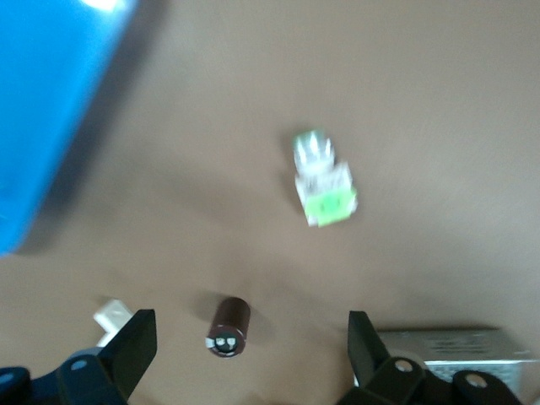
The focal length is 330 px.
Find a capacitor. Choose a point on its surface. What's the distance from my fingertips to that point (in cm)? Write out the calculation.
Where the fingertips would meet: pixel (252, 329), depth ~ 16.4 cm
Capacitor: pixel (228, 326), depth ~ 24.2 cm
Ahead = object depth - fingertip depth = 24.2 - 16.4 = 7.8 cm
Right of the fingertips ~ -2.3 cm
Down from the fingertips ~ 2.7 cm
Total distance = sqrt(ahead**2 + right**2 + down**2) = sqrt(7.8**2 + (-2.3)**2 + 2.7**2) = 8.6 cm
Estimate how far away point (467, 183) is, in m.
0.244
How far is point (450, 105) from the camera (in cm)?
23.1
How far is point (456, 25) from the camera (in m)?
0.219
